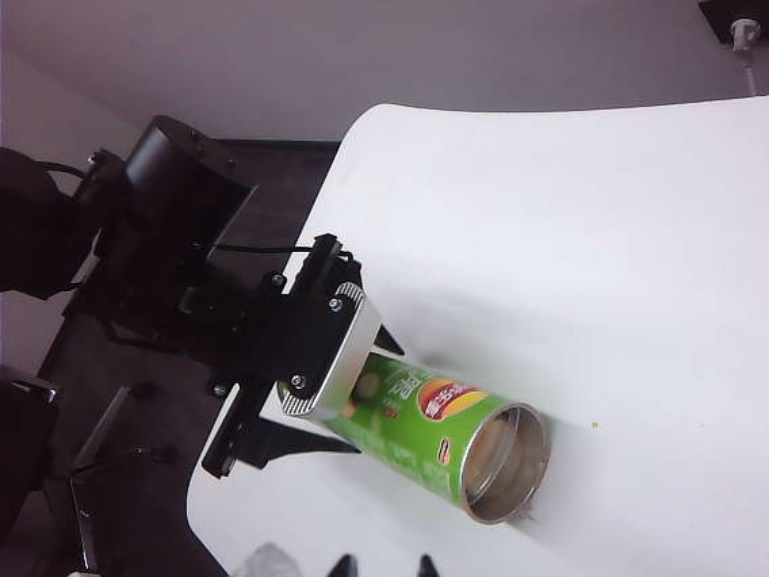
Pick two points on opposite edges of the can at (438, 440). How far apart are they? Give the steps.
True size ≈ 5.8 cm
Edges: (414, 480), (472, 387)
Size in the image = √((472 − 414)² + (480 − 387)²) = 110 px
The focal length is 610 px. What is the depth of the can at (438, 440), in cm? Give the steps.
Distance from the camera = focal length × true size ÷ size in the image = 610 × 5.8 ÷ 110 = 32.2 cm
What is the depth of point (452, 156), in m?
0.542
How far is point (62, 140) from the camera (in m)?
2.855
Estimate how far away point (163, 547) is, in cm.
205.6
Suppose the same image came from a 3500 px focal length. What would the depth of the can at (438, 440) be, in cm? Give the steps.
Distance from the camera = focal length × true size ÷ size in the image = 3500 × 5.8 ÷ 110 = 184.5 cm
